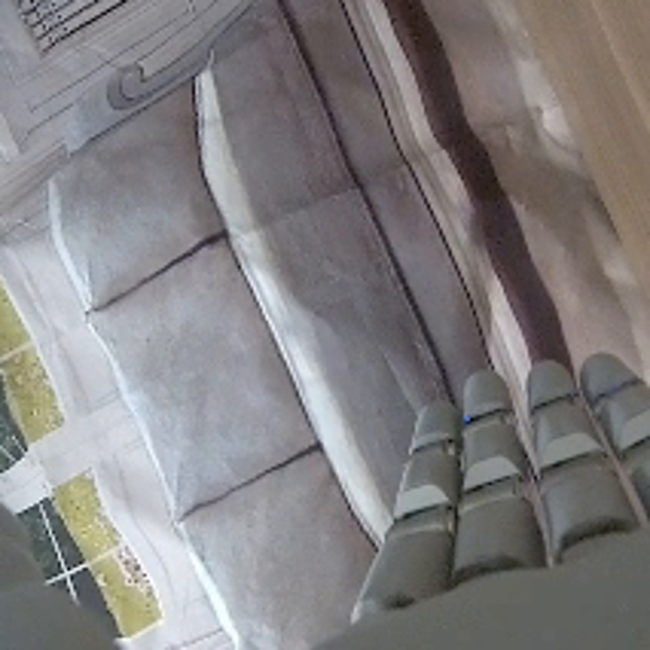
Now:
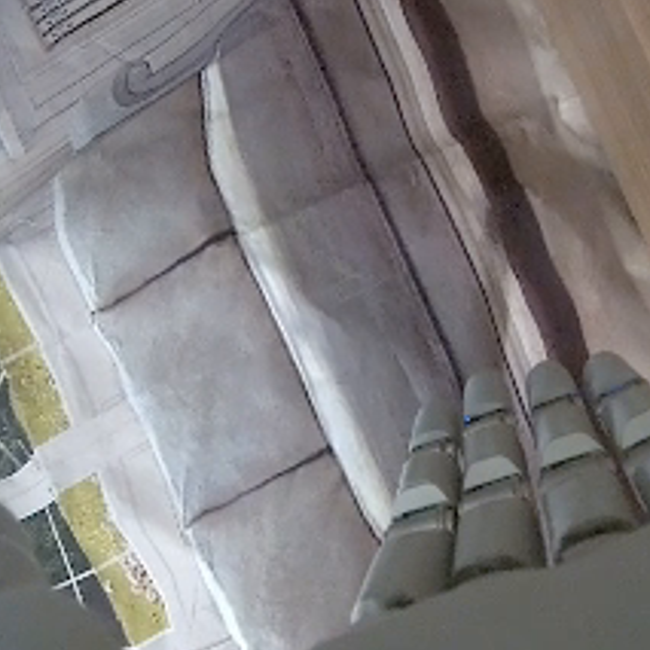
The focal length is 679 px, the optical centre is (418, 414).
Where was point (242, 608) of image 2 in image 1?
[233, 600]
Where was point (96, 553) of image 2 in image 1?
[90, 547]
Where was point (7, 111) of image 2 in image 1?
[2, 114]
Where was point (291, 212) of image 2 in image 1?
[282, 215]
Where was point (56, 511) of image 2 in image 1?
[50, 506]
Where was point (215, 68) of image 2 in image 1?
[208, 74]
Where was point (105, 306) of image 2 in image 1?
[99, 306]
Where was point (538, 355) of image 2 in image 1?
[521, 356]
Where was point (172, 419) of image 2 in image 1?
[165, 416]
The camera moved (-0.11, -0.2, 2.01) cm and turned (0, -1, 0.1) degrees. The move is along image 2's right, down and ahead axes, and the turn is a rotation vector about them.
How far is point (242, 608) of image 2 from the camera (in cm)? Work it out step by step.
Same point in image 1: (233, 600)
Lens distortion: small, but non-square pixels can throw off triangulation
Depth by eye ~ 57.4 cm
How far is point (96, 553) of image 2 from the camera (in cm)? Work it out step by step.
Same point in image 1: (90, 547)
Lens distortion: small, but non-square pixels can throw off triangulation
Depth by eye ~ 61.6 cm
